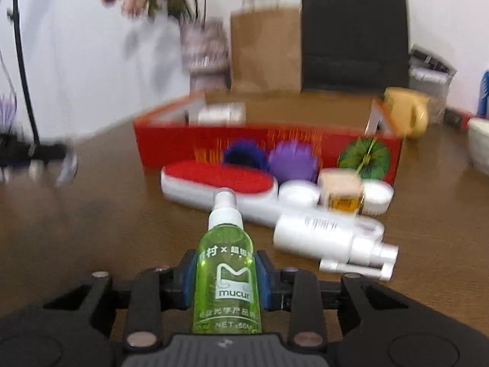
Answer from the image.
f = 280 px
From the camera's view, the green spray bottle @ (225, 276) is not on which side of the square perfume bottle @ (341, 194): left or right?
right

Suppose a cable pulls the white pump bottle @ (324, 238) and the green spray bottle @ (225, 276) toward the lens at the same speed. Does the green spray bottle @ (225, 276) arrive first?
yes

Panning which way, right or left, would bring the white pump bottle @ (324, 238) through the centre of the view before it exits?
right

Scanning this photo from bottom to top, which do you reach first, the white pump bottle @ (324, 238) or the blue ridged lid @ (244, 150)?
the white pump bottle

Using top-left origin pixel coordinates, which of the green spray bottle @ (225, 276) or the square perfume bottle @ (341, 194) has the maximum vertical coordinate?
the green spray bottle

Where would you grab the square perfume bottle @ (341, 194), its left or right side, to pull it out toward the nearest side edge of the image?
right

